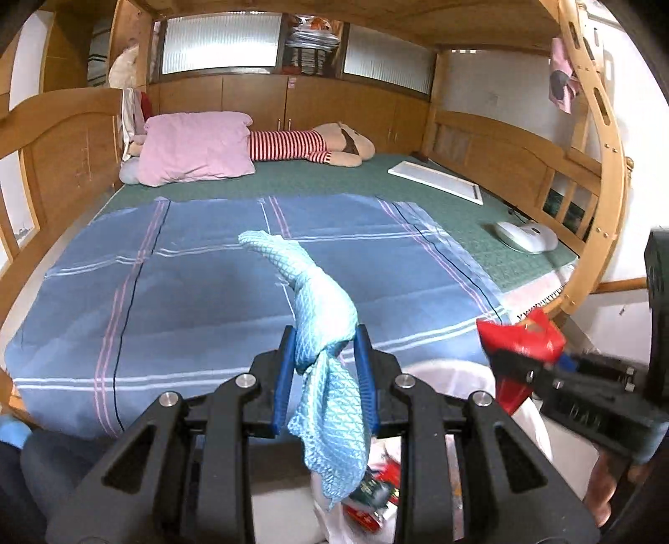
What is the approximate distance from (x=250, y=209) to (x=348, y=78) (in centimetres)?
130.6

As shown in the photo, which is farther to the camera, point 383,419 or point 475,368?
point 475,368

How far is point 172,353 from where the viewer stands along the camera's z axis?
30.6 centimetres

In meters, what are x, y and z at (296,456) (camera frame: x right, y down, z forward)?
(-0.033, 0.220, 0.243)

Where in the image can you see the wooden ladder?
(606, 167)

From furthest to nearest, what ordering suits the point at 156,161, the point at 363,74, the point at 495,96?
the point at 363,74 → the point at 495,96 → the point at 156,161

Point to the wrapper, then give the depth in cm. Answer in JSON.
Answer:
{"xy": [527, 334], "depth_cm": 14.1}

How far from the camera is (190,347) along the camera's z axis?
12.64 inches

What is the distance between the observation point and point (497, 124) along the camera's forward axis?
1.06 meters

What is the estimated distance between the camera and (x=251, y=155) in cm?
108.1

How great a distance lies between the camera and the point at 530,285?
1.806ft

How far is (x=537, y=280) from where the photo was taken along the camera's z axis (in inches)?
22.51

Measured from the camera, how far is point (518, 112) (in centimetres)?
94.2

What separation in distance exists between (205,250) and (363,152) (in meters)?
1.05

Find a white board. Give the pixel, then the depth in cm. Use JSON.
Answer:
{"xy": [435, 180], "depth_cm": 120.3}

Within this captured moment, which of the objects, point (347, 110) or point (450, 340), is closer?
point (450, 340)

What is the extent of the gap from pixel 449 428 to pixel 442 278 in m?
0.51

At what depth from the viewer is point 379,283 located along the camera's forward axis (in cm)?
48.8

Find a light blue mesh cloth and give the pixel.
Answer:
(310, 284)

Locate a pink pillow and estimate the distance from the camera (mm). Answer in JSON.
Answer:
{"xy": [192, 146], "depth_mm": 865}

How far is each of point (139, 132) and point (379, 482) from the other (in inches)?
59.58

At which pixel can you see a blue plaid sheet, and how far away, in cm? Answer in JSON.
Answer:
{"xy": [209, 293], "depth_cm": 41.4}

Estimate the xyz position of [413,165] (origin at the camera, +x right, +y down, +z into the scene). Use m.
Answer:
(0.550, -0.634, 1.415)
